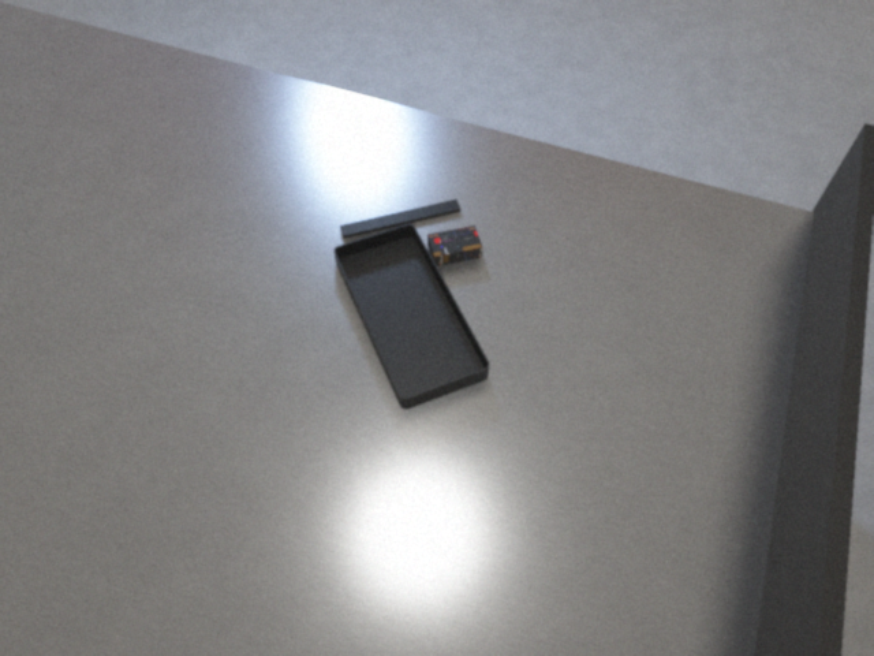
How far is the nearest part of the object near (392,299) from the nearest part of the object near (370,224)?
1.0 inches
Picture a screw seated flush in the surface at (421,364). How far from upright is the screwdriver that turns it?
0 deg
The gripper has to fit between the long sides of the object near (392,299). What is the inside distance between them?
4.9 inches
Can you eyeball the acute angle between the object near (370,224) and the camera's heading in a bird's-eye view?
72 deg
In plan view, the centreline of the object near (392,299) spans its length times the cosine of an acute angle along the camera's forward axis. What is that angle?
23 deg
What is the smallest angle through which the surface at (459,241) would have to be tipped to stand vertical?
90 deg
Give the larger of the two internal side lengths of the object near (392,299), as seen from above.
10.7 inches
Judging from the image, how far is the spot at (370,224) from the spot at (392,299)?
5.6 inches
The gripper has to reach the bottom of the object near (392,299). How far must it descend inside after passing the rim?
1.1 inches
